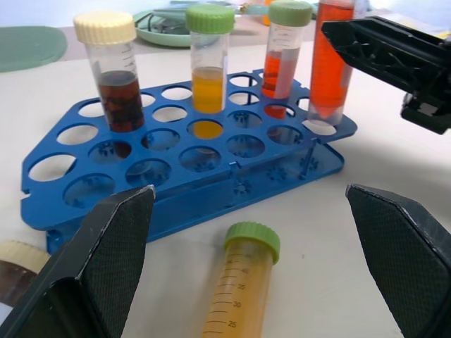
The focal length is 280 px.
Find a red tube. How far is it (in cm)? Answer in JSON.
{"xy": [285, 54], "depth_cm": 22.9}
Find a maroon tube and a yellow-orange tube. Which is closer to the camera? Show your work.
Maroon tube: pixel (116, 84), depth ≈ 18.3 cm
Yellow-orange tube: pixel (240, 286), depth ≈ 14.1 cm
Compare the depths: 14.1 < 18.3
Closer to the camera: yellow-orange tube
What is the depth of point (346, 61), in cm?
17.9
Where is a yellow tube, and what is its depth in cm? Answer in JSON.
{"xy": [210, 73], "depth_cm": 21.0}
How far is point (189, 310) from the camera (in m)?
0.15
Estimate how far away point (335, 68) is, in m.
0.19
